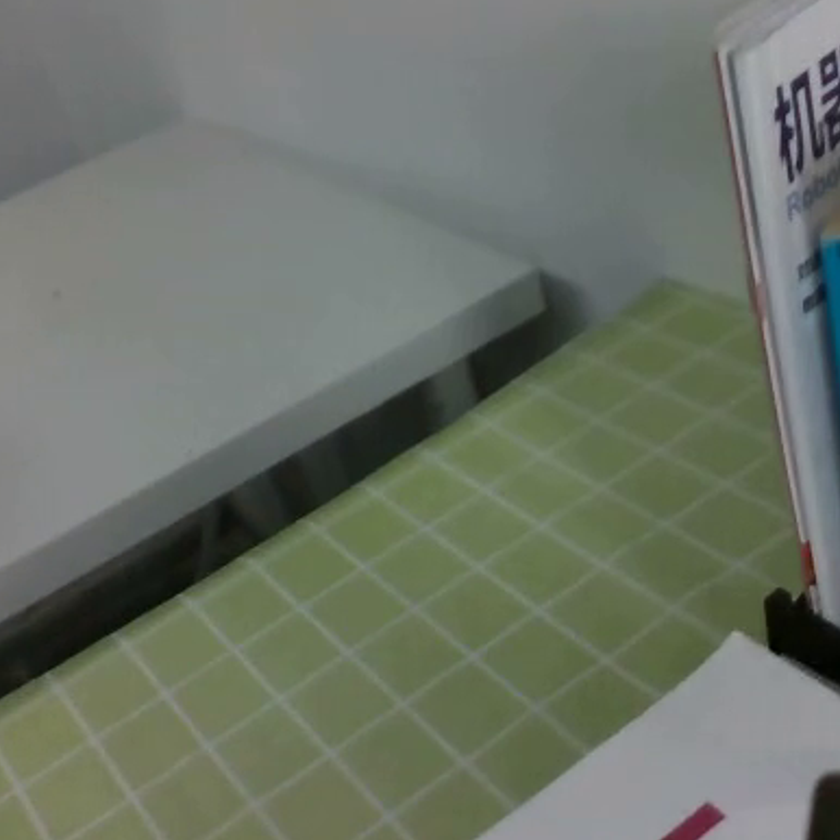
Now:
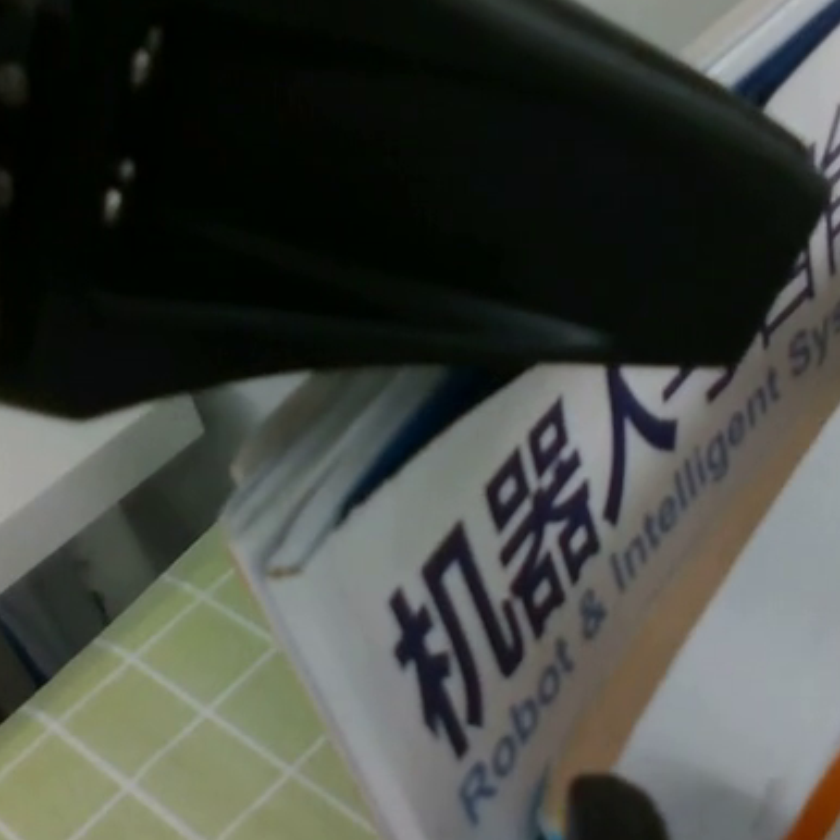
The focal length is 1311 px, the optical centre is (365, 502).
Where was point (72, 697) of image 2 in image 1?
[448, 442]
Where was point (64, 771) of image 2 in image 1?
[440, 481]
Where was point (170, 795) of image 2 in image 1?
[513, 496]
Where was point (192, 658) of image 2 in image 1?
[535, 424]
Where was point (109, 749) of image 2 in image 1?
[472, 471]
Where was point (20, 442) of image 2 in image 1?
[422, 290]
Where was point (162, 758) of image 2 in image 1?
[509, 477]
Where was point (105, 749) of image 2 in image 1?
[469, 471]
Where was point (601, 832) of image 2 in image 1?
on the gripper
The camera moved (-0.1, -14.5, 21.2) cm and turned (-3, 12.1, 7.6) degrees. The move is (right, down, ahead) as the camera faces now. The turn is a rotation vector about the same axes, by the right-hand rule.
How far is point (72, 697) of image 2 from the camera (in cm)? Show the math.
Same point in image 1: (448, 442)
Lens distortion: small
Without the rotation = (448, 442) rotated by (3, -12.1, -7.6) degrees = (157, 380)
Parallax in y = 380 - 697 = -317 px
Pixels from centre = 380 - 502 = -122 px
Depth = (focal length × move down - pixels from centre × move ahead) / parallax = (1311 × (-14.5) - (-122) × 21.2) / (-317) = (-19009.5 - (-2586.4)) / (-317) = -16423.1 / (-317) = 51.8 cm
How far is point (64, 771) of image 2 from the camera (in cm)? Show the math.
Same point in image 1: (440, 481)
Lens distortion: small
Without the rotation = (440, 481) rotated by (3, -12.1, -7.6) degrees = (154, 420)
Parallax in y = 420 - 771 = -351 px
Pixels from centre = 420 - 502 = -82 px
Depth = (focal length × move down - pixels from centre × move ahead) / parallax = (1311 × (-14.5) - (-82) × 21.2) / (-351) = (-19009.5 - (-1738.4)) / (-351) = -17271.1 / (-351) = 49.2 cm
